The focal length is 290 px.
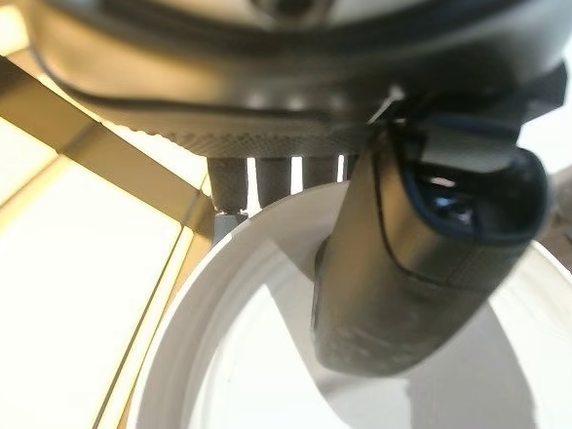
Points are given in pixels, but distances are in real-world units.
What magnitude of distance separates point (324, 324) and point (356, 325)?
16mm

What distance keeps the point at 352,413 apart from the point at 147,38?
11.9 cm

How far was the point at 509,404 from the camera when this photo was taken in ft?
0.356

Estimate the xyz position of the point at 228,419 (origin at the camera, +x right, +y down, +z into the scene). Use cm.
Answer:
(-2.0, 7.0, 9.9)

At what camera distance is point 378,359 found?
0.077 m

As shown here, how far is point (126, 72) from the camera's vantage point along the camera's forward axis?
54 millimetres

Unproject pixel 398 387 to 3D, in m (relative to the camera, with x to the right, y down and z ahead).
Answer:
(0.041, 0.064, 0.104)

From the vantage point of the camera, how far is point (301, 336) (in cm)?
10.8

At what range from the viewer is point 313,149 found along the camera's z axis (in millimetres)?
79

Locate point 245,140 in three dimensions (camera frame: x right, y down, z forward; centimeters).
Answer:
(-1.0, -1.8, 7.5)

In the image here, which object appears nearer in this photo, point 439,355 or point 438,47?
point 438,47

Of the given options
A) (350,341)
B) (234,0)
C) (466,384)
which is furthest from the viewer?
(466,384)

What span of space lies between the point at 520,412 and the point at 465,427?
0.082 ft

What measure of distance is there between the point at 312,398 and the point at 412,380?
0.039m

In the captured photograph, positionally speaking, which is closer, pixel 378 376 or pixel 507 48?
pixel 507 48

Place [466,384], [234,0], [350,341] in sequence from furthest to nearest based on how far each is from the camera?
[466,384]
[350,341]
[234,0]

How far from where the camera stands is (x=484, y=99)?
53 mm

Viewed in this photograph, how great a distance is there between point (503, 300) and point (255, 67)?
133 millimetres

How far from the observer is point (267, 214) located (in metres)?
0.100

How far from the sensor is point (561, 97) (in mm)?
54

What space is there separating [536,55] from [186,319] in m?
0.102

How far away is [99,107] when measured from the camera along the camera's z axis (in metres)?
0.064
